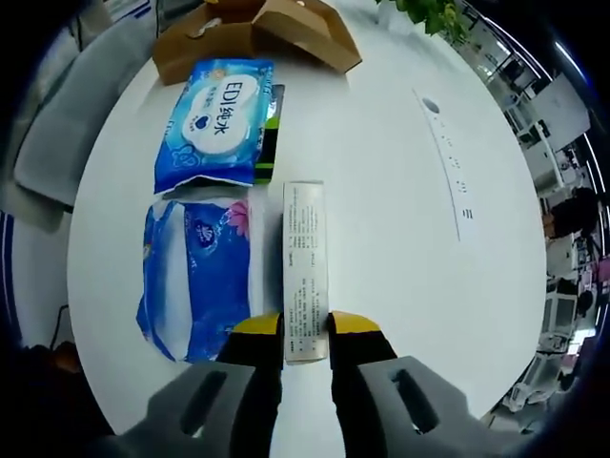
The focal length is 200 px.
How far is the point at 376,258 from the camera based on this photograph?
0.19 m

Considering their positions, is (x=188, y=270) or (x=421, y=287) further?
(x=421, y=287)

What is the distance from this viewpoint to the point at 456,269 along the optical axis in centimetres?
20.2

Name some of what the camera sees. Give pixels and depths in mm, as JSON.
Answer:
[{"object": "long white carton", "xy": [305, 262], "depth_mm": 122}, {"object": "blue soft pack", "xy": [195, 276], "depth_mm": 110}]

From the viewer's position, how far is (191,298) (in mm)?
104

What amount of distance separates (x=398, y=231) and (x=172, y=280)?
212 mm

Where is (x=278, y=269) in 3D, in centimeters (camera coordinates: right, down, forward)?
(-2.4, 3.9, 17.5)

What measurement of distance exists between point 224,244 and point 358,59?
0.29m

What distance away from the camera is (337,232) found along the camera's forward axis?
0.626ft

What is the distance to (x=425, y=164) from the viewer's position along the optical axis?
231mm

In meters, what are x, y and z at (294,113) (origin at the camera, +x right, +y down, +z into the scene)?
(-0.013, -0.138, 0.218)

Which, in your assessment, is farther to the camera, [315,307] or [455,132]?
[455,132]

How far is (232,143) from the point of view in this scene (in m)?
0.16

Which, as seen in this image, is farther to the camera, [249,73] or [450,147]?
[450,147]

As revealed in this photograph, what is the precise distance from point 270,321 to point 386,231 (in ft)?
0.50

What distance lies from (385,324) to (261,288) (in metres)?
0.13

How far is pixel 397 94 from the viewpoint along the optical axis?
0.26 meters

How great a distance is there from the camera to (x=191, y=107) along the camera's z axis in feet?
0.54
